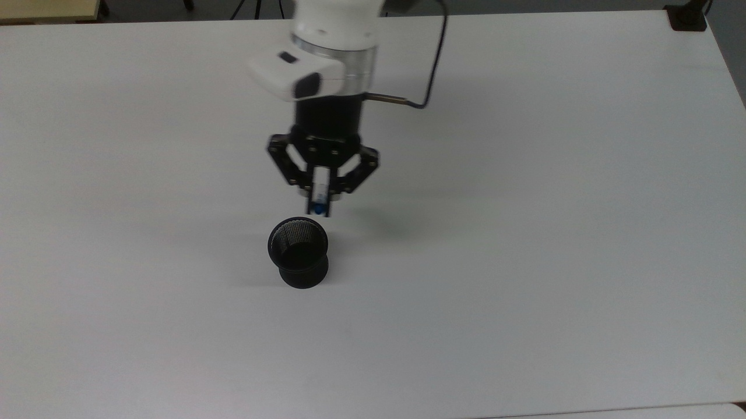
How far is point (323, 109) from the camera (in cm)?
53.6
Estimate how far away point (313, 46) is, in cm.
49.4
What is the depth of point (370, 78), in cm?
53.4
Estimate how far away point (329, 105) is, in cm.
53.2
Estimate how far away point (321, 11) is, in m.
0.48
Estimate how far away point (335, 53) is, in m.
0.49
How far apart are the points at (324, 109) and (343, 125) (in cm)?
2.9
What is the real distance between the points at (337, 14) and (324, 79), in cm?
6.0
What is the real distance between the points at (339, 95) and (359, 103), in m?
0.02
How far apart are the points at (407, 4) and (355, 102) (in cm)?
13.9
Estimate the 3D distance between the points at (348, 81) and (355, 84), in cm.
1.0
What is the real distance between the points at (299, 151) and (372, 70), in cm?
13.0
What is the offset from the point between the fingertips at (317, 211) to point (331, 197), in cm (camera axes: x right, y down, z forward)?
1.9, -1.7, -2.2
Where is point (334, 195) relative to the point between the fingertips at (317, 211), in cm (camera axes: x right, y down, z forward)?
2.3, -1.9, -2.4
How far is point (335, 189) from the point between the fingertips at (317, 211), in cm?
5.1
